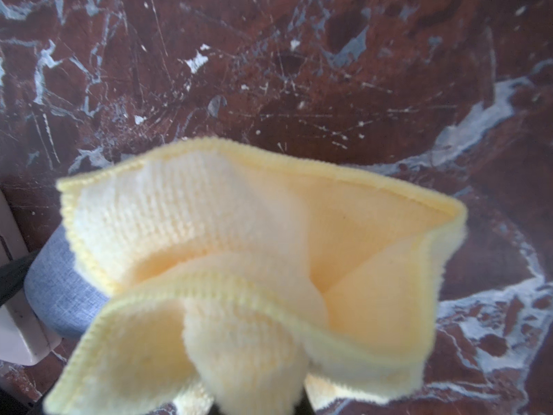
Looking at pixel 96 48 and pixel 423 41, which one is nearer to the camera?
pixel 423 41

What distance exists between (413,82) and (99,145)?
18.6cm

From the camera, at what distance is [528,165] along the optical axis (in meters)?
0.11

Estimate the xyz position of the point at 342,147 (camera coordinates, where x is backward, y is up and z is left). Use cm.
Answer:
(-12.0, 2.8, -3.3)

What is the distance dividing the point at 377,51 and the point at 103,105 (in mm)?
159

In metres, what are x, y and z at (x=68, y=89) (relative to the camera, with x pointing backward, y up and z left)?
(-0.142, 0.072, 0.136)

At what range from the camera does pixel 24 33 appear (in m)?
0.14

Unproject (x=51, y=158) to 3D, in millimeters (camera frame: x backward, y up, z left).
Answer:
(-162, 34, 168)

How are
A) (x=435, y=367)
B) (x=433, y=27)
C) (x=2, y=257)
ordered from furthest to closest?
(x=2, y=257) > (x=435, y=367) > (x=433, y=27)

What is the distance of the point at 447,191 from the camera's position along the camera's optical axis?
0.12 m

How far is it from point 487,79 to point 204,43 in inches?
5.08

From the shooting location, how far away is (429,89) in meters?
0.11

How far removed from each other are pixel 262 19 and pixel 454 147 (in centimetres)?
10.5

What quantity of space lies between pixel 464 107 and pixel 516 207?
50 mm

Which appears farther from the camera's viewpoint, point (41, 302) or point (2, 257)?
point (2, 257)

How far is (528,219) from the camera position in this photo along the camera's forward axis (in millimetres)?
114

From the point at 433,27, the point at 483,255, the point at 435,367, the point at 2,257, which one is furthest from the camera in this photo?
the point at 2,257

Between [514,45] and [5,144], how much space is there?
314 mm

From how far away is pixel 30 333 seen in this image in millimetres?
196

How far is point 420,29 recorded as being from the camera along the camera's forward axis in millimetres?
101

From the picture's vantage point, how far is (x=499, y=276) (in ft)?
0.41

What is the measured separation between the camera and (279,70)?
0.12 meters

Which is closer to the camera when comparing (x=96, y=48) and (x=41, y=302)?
(x=96, y=48)
